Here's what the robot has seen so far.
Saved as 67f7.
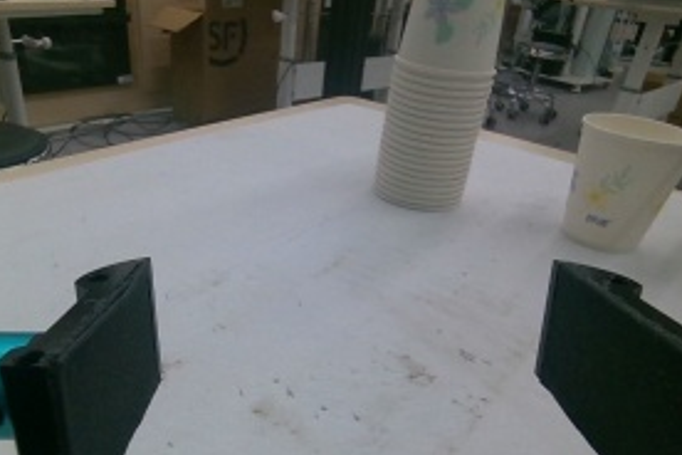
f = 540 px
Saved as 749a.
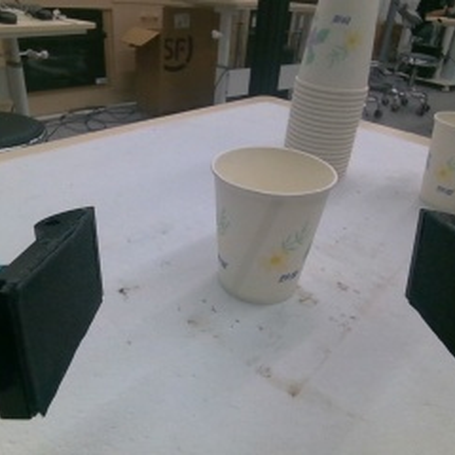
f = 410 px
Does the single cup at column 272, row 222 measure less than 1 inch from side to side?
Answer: No.
